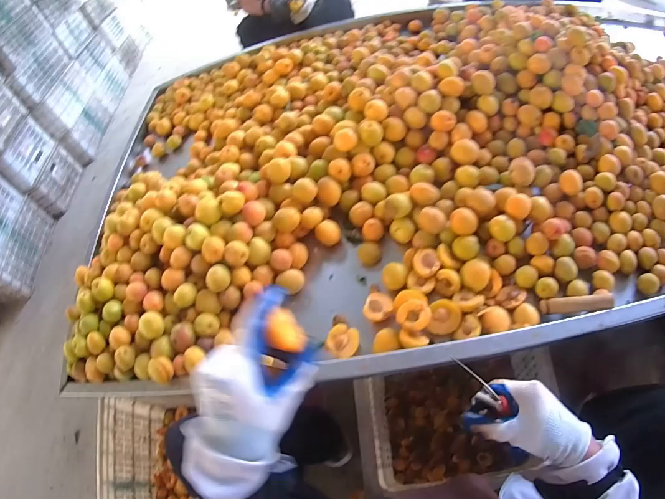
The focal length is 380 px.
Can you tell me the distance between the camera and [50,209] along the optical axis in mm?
1669

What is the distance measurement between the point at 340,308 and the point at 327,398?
0.302 meters

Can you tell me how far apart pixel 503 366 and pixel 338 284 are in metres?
0.506

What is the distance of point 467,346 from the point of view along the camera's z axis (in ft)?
1.542

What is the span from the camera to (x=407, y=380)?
2.882ft

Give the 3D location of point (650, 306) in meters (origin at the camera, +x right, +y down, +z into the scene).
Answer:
(0.452, 0.067, 0.399)

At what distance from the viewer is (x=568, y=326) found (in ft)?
1.430

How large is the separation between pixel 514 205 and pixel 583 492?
0.418 m

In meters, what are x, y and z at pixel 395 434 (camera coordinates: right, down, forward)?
(0.142, 0.421, 0.790)

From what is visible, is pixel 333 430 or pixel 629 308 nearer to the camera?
pixel 629 308

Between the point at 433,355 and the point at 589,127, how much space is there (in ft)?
1.770

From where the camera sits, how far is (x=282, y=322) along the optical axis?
0.320 metres

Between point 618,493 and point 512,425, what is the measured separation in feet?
0.496

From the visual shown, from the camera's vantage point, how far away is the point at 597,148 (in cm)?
55.9

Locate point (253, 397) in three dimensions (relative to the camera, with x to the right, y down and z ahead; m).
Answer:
(-0.063, 0.115, 0.280)

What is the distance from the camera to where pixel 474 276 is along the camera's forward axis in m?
0.537

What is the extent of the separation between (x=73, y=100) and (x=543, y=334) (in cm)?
230.9

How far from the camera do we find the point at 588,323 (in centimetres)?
42.5

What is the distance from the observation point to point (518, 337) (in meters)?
0.452
